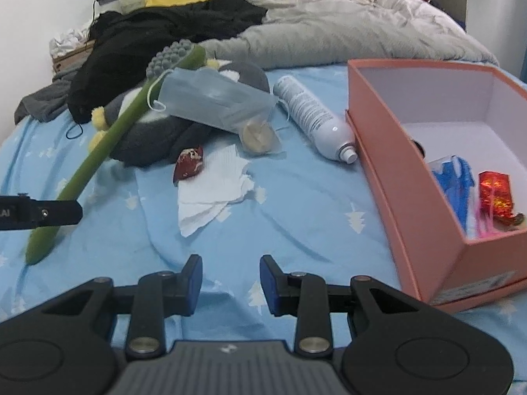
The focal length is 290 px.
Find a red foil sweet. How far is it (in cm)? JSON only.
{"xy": [189, 164], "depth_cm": 40.6}
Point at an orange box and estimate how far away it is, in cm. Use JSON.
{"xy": [469, 112], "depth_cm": 38.3}
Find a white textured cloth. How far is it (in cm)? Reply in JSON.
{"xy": [222, 184], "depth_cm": 39.4}
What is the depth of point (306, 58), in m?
0.62
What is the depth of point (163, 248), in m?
0.33
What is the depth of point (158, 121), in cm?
42.9
